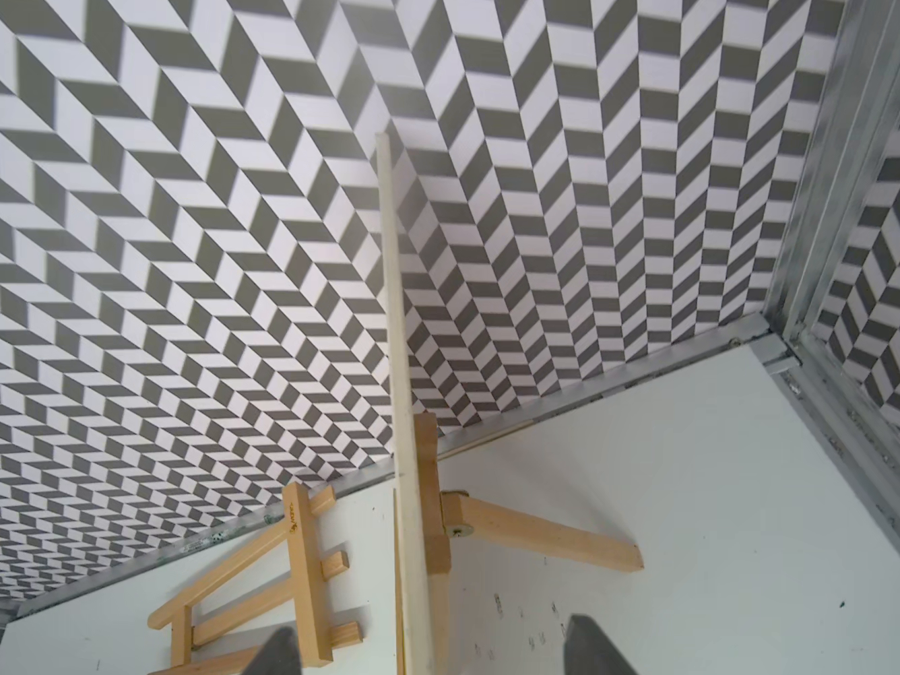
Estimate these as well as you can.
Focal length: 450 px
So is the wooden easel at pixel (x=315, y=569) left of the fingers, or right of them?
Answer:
Left
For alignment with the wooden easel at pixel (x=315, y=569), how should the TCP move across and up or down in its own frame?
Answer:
Left 0.087 m, down 0.316 m
